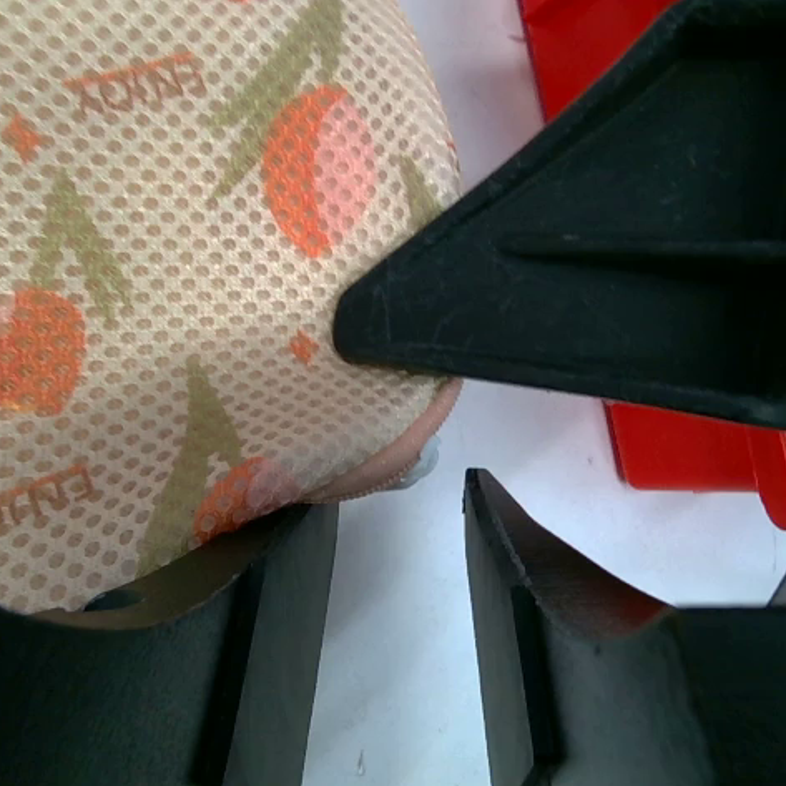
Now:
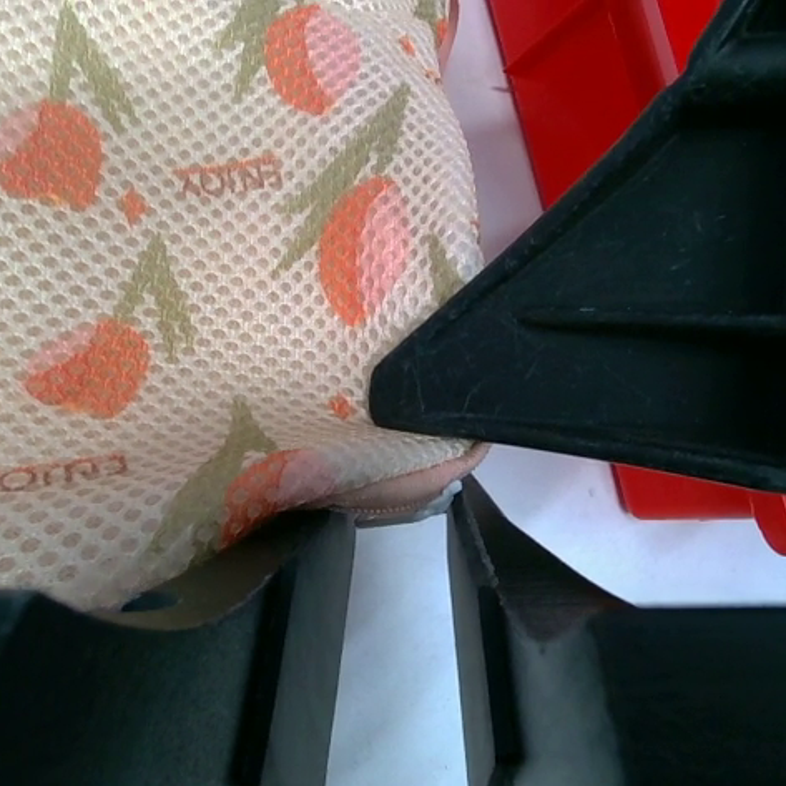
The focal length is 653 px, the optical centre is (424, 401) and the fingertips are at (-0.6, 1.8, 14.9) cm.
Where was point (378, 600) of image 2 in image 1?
[376, 562]
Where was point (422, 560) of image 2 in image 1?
[422, 524]
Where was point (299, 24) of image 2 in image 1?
out of view
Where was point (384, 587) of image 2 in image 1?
[381, 549]
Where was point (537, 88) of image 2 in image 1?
[553, 37]
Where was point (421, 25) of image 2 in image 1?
out of view
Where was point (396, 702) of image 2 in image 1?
[393, 664]
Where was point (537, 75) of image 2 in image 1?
[554, 24]
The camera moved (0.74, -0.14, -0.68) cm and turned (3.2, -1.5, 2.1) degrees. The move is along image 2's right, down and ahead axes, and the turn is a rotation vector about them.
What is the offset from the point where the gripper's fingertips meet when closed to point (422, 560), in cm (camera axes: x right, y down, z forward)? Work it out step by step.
Match in image 1: (422, 524)
Lens distortion: small
Corrected for the turn = (422, 524) rotated by (-3.2, 1.5, -2.1) degrees = (444, 562)
Shift in x = 444 - 422 = 22 px
Pixels from centre = 444 - 424 = 20 px
Depth = (focal length · move right - pixels from centre · move ahead) / shift = (653 · 0.74 - 20 · (-0.68)) / 22 = (483.22 - (-13.6)) / 22 = 496.82 / 22 = 22.6 cm
Right of the camera = (x - centre x) · depth / focal length = (422 - 424) · 22.6 / 653 = -0.1 cm
Down from the camera = (y - centre y) · depth / focal length = (560 - 401) · 22.6 / 653 = 5.5 cm
From the fingertips = (right, down, depth) - fingertips = (-0.1, 5.5, 22.6) - (-0.6, 1.8, 14.9) = (0.5, 3.7, 7.7) cm
Between the fingers? no
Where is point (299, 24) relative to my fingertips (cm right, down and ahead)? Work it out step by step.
Match in image 1: out of view, so can't triangulate
Depth ≈ 14.7 cm
Right of the camera = (x - centre x) · depth / focal length = (299 - 424) · 14.7 / 653 = -2.8 cm
Down from the camera = (y - centre y) · depth / focal length = (24 - 401) · 14.7 / 653 = -8.5 cm
From the fingertips = (right, down, depth) - fingertips = (-2.8, -8.5, 14.7) - (-0.6, 1.8, 14.9) = (-2.2, -10.3, -0.2) cm
Between the fingers? no
